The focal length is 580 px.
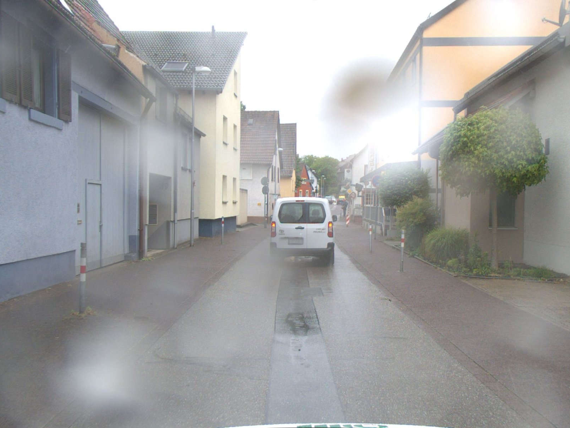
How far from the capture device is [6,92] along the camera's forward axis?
27.6 feet

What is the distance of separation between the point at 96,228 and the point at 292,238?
4.81 meters

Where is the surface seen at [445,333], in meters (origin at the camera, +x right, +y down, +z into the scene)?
(2.02, 1.43, 7.15)

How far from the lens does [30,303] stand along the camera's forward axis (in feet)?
28.7

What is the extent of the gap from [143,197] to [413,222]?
28.3 ft

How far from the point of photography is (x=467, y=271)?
13.5 meters

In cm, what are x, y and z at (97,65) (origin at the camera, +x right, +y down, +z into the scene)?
(-403, -304, 1257)

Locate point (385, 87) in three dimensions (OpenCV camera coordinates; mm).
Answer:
(7165, -8536, 40498)

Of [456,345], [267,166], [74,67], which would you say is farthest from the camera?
[267,166]

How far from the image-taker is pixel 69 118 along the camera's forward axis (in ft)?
35.5

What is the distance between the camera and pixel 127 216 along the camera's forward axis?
15.7m

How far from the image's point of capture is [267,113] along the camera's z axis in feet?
178

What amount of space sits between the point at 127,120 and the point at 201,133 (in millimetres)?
9434

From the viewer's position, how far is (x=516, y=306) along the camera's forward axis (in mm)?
8946

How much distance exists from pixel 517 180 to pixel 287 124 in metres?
59.0

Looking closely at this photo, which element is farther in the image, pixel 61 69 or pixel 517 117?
pixel 517 117

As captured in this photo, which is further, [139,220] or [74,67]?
[139,220]

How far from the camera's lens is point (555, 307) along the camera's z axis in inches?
347

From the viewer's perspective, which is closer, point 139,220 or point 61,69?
point 61,69

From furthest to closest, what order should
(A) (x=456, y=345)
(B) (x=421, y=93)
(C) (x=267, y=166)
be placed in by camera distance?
(C) (x=267, y=166) → (B) (x=421, y=93) → (A) (x=456, y=345)

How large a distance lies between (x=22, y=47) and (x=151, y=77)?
8180 millimetres

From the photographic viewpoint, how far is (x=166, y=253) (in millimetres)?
18692

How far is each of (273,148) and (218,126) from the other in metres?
25.0
